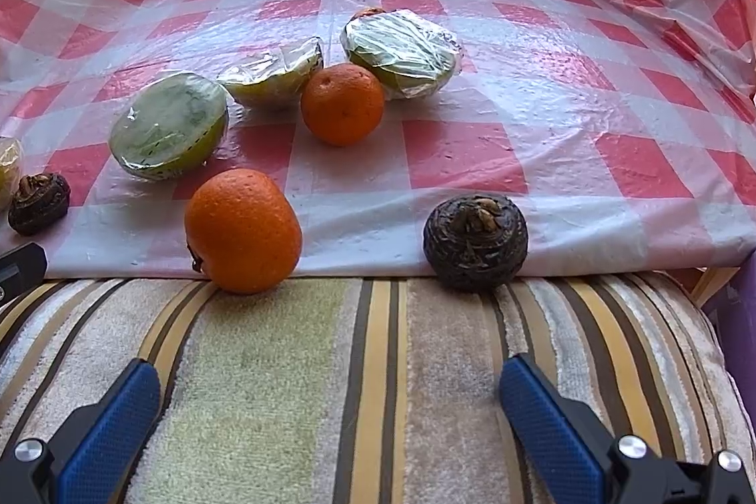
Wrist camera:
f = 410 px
The answer for where the orange at <241, 228> is vertically in the image relative to the striped cloth at <330, 502> is up.
the depth move for the striped cloth at <330, 502> to reach the orange at <241, 228>, relative to the camera, is farther
